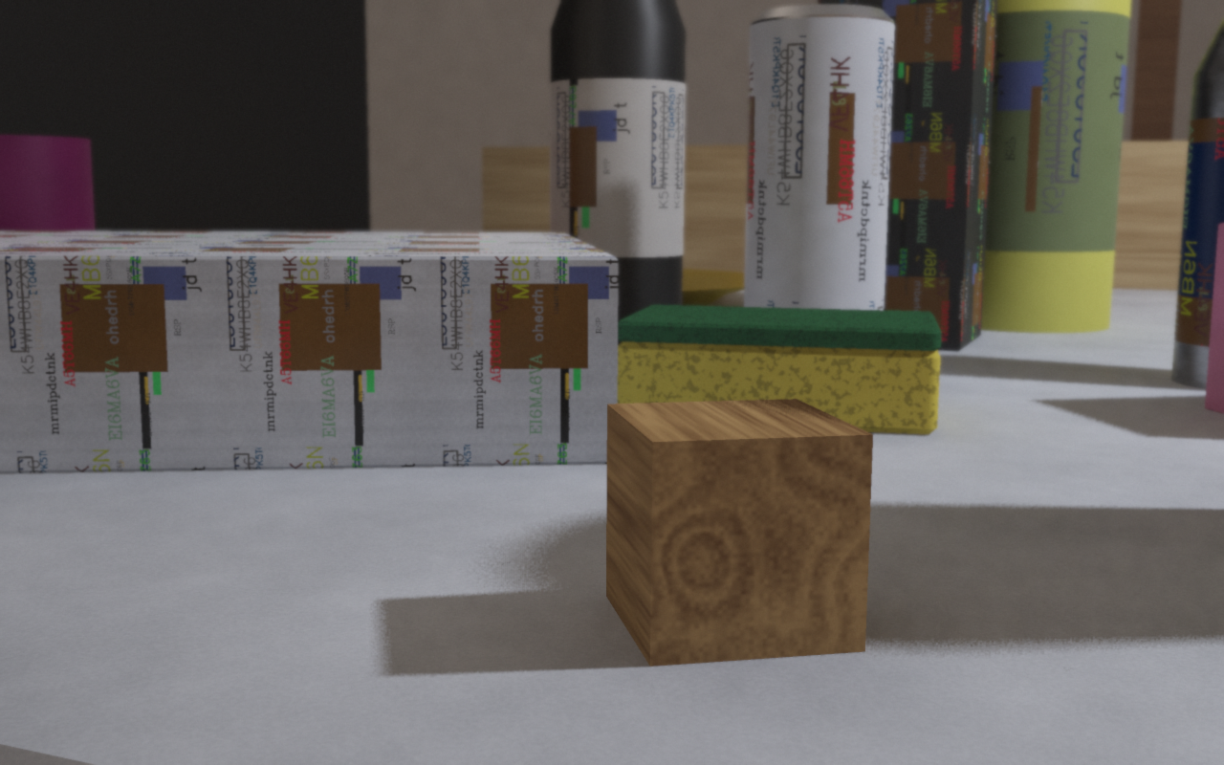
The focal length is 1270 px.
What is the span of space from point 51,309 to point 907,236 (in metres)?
0.368

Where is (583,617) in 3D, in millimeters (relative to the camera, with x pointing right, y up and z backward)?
(-5, -38, -203)

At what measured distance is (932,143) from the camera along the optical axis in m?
0.545

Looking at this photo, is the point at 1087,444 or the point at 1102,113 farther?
the point at 1102,113

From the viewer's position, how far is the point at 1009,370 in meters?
0.494

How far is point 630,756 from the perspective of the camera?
153 mm

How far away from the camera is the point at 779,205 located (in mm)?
462

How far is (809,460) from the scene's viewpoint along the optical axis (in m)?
0.182

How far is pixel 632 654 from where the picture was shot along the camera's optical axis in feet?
0.614

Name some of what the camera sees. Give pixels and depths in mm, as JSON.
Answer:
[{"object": "can", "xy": [818, 157], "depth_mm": 454}]

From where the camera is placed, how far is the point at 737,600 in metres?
0.183

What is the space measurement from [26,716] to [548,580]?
87 millimetres

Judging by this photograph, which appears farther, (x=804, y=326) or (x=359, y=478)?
(x=804, y=326)

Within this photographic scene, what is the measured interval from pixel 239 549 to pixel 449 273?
93 mm

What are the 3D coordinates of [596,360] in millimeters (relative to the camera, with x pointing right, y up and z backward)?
(-4, 6, -314)

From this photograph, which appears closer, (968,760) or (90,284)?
(968,760)

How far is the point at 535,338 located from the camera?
1.021 feet

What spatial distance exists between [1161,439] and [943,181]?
0.216 meters
